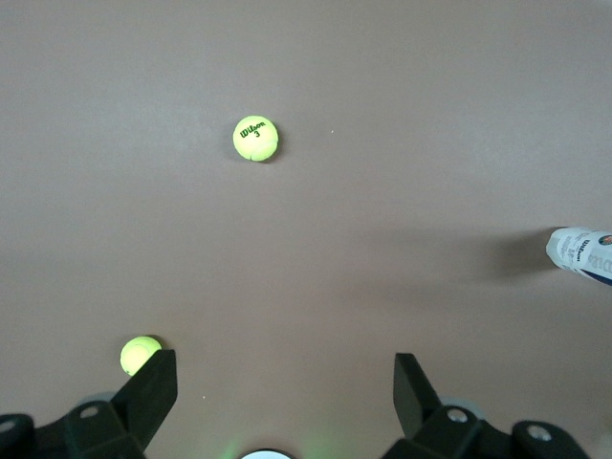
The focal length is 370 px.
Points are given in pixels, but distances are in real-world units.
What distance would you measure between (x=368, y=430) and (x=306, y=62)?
663 millimetres

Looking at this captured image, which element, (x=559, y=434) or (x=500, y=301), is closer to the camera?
(x=559, y=434)

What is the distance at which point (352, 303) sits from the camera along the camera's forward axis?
0.65 meters

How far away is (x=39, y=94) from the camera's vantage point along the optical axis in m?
0.60

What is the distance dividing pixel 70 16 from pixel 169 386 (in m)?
0.68

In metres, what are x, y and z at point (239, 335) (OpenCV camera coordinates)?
(-0.124, 0.182, 0.663)

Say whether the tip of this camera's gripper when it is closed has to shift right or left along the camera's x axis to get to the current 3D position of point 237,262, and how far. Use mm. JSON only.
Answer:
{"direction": "left", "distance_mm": 113}

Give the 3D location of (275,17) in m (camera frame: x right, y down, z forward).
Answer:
(-0.052, -0.341, 0.581)

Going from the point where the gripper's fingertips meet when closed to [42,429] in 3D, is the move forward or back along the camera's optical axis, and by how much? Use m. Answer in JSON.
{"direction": "back", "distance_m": 0.059}

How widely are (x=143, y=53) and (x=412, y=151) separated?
1.521 feet

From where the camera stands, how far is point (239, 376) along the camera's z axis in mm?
675

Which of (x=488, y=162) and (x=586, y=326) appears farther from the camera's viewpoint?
(x=586, y=326)

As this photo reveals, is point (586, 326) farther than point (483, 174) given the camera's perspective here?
Yes

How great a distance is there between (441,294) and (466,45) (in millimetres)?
413

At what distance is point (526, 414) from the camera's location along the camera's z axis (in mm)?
687

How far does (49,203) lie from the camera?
62.6 cm

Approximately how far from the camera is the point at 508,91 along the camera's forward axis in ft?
1.97

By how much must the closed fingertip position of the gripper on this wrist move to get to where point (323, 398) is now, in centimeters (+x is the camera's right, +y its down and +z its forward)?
(3.7, 24.2, 51.7)

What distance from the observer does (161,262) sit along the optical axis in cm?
64.2

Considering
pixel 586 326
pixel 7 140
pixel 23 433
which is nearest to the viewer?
pixel 23 433

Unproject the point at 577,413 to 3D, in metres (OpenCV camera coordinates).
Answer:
(0.501, 0.336, 0.687)

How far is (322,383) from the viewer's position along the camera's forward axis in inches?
26.66

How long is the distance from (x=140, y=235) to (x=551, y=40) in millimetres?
747

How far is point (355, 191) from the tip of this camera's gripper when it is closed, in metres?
0.49

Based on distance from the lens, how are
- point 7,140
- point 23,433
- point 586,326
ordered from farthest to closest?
point 586,326 > point 7,140 > point 23,433

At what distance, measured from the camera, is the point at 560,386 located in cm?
67.9

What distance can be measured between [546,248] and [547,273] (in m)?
0.04
